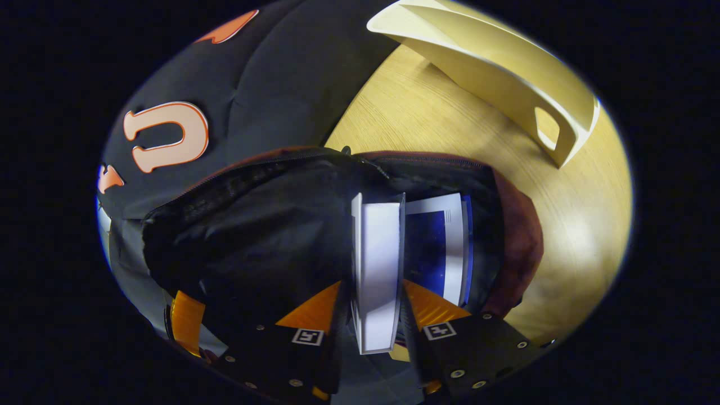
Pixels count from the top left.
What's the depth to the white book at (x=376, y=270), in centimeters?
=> 11.2 centimeters
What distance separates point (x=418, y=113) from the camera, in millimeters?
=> 276 millimeters
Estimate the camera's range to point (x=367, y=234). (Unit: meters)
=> 0.112 meters
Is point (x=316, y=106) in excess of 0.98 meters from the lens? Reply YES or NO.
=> NO
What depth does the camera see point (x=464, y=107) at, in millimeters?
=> 202 millimeters
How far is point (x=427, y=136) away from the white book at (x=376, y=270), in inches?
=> 10.2 inches
